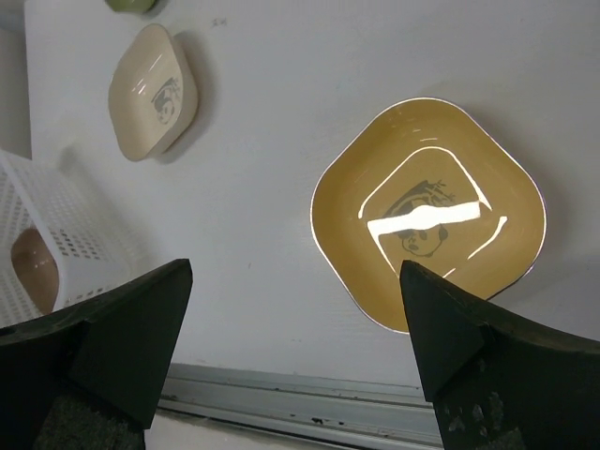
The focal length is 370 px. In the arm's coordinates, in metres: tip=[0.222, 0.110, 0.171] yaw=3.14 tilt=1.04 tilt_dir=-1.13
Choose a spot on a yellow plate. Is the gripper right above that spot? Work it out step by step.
Yellow plate: at (424, 189)
Spot straight below the gripper: (426, 251)
Error right in the image ≈ -0.001 m
Error up in the image ≈ 0.046 m
Image right, in the arm's axes = (cos(yaw), sin(yaw)) = (cos(3.14), sin(3.14)) = (-1.000, 0.002)
Image up, in the arm's axes = (-sin(yaw), cos(yaw)) = (-0.002, -1.000)
Move = error right × image right + error up × image up = -0.001 × (-1.000, 0.002) + 0.046 × (-0.002, -1.000) = (0.001, -0.046) m
New position = tip + move = (0.222, 0.110) + (0.001, -0.046) = (0.223, 0.064) m
Length of the move = √(0.001² + (-0.046)²) = 0.046 m
Lined up (within 0.02 m)? 0.046 ≥ 0.02, so no
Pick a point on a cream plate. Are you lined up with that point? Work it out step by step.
Cream plate: at (153, 93)
Spot straight below the gripper: (426, 251)
Error right in the image ≈ -0.354 m
Error up in the image ≈ 0.194 m
Image right, in the arm's axes = (cos(yaw), sin(yaw)) = (cos(3.14), sin(3.14)) = (-1.000, 0.002)
Image up, in the arm's axes = (-sin(yaw), cos(yaw)) = (-0.002, -1.000)
Move = error right × image right + error up × image up = -0.354 × (-1.000, 0.002) + 0.194 × (-0.002, -1.000) = (0.354, -0.195) m
New position = tip + move = (0.222, 0.110) + (0.354, -0.195) = (0.576, -0.085) m
Length of the move = √(0.354² + (-0.195)²) = 0.404 m
Lined up (within 0.02 m)? 0.404 ≥ 0.02, so no
